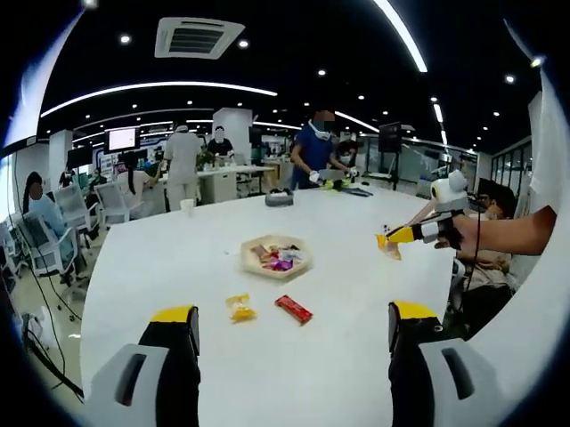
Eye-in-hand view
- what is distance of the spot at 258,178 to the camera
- approx. 4206 mm
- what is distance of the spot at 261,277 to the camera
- approx. 461 mm
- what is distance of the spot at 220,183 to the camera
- approx. 2760 mm
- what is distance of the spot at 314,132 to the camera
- approx. 1627 mm
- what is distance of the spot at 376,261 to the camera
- approx. 545 mm
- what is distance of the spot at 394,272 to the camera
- approx. 480 mm
